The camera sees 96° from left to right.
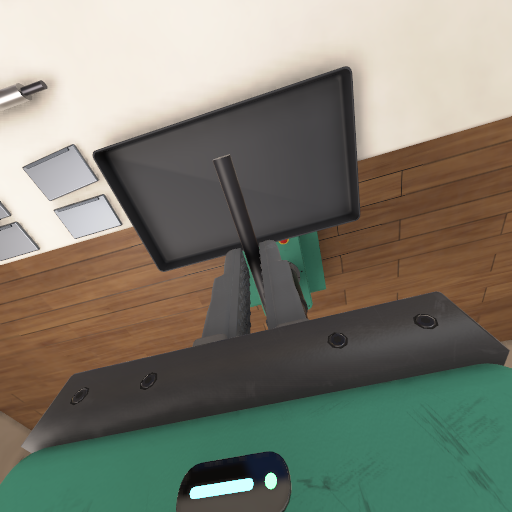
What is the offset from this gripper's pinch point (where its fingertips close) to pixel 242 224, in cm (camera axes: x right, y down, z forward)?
(-0.7, -2.0, -1.7)

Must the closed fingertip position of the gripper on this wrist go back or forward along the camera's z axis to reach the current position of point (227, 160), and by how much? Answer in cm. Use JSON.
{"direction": "back", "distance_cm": 3.3}

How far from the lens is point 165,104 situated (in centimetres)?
33.9

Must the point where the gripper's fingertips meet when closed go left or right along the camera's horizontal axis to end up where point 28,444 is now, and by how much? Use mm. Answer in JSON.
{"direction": "left", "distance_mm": 53}

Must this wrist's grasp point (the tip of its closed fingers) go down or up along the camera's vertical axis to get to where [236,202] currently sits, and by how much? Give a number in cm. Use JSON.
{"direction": "up", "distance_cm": 3.1}

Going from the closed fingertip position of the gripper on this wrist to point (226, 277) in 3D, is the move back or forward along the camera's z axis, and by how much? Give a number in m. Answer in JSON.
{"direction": "back", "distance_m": 0.033}

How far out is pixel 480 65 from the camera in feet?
1.083

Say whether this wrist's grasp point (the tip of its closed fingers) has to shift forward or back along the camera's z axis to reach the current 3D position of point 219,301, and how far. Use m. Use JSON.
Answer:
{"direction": "back", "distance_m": 0.049}

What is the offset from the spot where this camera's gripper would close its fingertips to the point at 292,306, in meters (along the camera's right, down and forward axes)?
(0.015, 0.018, -0.064)

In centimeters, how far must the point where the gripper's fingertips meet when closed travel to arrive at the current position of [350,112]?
30.3

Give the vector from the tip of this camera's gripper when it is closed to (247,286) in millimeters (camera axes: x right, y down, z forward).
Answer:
(-4, 16, -22)

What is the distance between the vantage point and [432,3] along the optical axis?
0.974 ft

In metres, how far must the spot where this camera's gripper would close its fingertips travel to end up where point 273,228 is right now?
0.291

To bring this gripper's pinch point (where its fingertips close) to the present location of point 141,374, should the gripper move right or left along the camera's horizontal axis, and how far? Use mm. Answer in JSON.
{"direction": "left", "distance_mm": 31}

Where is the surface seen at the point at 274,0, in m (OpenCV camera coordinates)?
(0.023, -0.321, 0.290)

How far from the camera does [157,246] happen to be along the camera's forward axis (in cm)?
44.5

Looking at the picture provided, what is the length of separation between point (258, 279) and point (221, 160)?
7.7cm

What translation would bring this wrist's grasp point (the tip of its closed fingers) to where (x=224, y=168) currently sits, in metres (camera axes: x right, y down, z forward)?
(-0.015, -0.047, -0.032)
